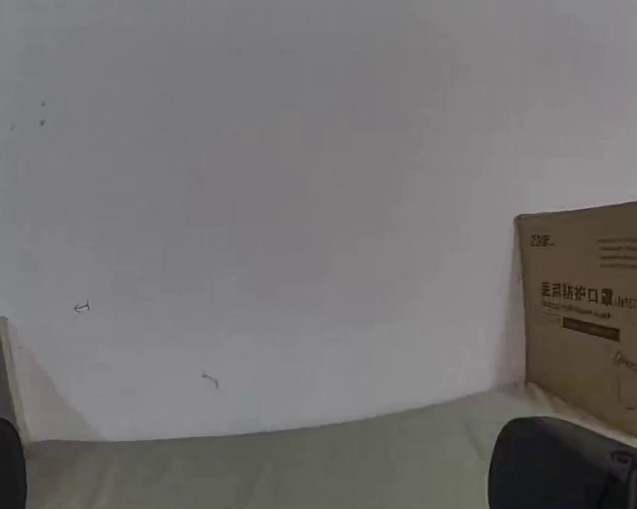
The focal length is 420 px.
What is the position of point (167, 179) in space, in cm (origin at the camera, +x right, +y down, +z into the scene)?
(-39.8, -19.8, 104.2)

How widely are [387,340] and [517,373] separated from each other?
457 mm

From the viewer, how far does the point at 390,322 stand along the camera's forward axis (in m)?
1.129

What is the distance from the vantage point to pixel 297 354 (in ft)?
3.584

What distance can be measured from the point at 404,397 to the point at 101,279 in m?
0.901

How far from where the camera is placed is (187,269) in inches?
41.41

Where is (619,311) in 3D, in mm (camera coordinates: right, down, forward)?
(681, 136, 787)

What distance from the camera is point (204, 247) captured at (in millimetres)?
1058

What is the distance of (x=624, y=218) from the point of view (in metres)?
0.753

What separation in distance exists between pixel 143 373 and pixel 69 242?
41.8 centimetres

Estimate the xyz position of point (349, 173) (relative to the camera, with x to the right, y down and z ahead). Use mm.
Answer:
(85, -218, 1109)

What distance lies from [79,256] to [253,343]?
53.2 centimetres

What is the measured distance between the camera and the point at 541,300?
1103mm

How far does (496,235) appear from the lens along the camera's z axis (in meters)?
1.172

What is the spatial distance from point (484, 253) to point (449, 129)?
367 millimetres

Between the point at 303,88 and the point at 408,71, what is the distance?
321mm

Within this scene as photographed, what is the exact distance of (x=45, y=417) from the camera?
990mm

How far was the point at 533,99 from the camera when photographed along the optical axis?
1.181 metres
